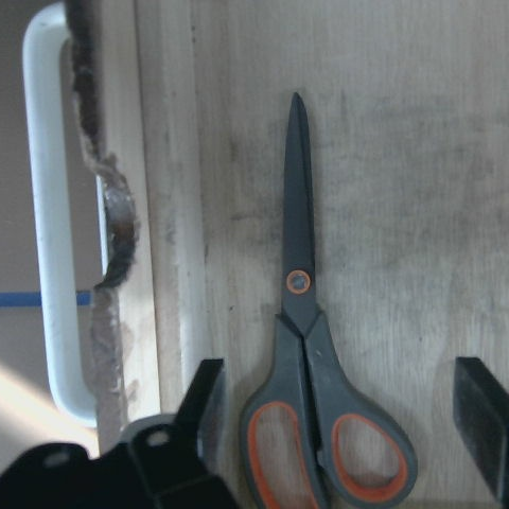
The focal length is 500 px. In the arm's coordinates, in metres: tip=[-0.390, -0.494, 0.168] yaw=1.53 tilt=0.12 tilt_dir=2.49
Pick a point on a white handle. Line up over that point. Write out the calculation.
White handle: at (46, 37)
Going straight down, the gripper lands at: (326, 328)
Error right in the image ~ -0.105 m
Error up in the image ~ 0.117 m
Image right, in the arm's axes = (cos(yaw), sin(yaw)) = (cos(1.53), sin(1.53)) = (0.041, 0.999)
Image up, in the arm's axes = (-sin(yaw), cos(yaw)) = (-0.999, 0.041)
Move = error right * image right + error up * image up = -0.105 * (0.041, 0.999) + 0.117 * (-0.999, 0.041) = (-0.121, -0.100) m
Goal = tip + move = (-0.390, -0.494) + (-0.121, -0.100) = (-0.511, -0.594) m
Length of the move = sqrt((-0.121)**2 + (-0.100)**2) = 0.157 m
Lined up already (within 0.02 m)? 0.157 >= 0.02, so no
